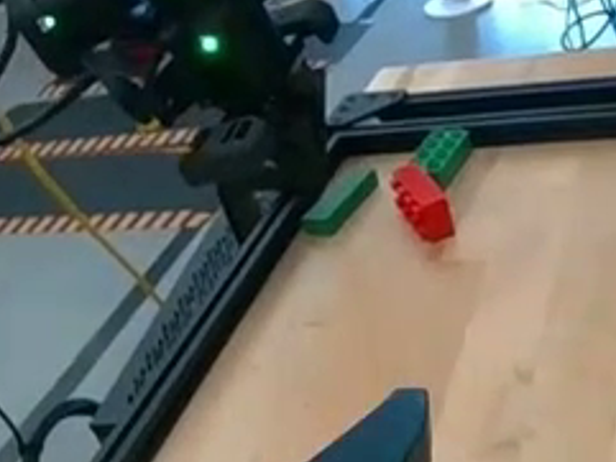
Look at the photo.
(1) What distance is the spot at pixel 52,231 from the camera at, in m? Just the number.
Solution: 2.78
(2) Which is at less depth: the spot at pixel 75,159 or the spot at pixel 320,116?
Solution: spot at pixel 320,116
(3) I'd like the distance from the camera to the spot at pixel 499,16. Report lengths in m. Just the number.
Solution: 3.25
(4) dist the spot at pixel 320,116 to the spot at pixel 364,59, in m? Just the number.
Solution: 2.72
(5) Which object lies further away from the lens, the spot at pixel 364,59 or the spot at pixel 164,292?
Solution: spot at pixel 364,59
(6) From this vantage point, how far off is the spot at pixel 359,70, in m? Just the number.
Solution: 3.18
